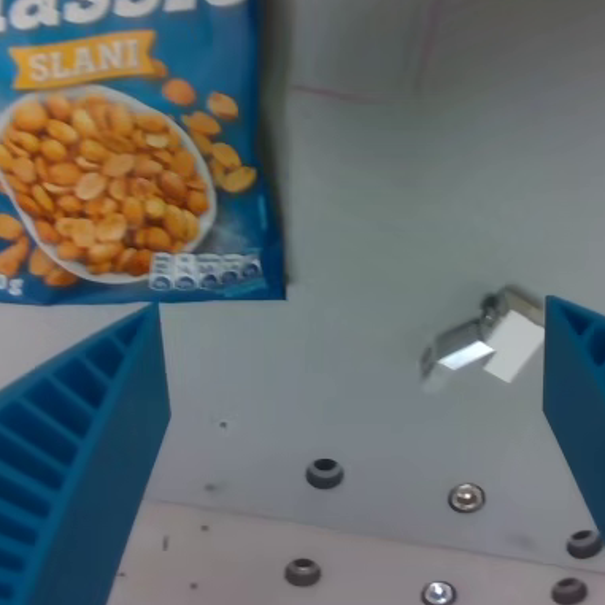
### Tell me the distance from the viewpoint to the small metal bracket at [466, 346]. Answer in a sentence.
I'd estimate 41.7 cm.

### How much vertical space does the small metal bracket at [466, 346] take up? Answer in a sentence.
Its top is 2.0 cm up.

